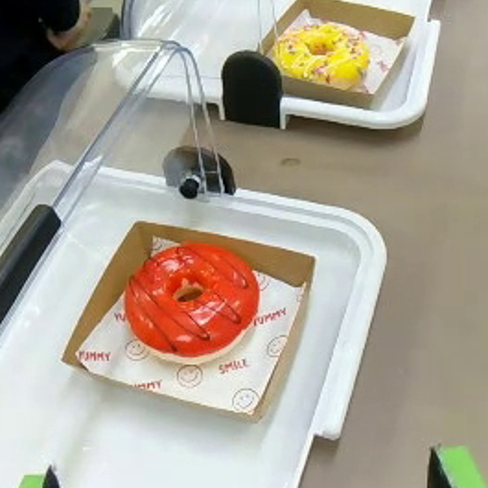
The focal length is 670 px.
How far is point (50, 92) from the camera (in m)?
0.388
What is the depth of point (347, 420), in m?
0.429
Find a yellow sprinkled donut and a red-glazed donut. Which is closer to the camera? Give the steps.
Yellow sprinkled donut: at (326, 54), depth ~ 61.3 cm
Red-glazed donut: at (190, 299), depth ~ 46.0 cm
Depths: 46.0 < 61.3
Closer to the camera: red-glazed donut
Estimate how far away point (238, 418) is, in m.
0.428
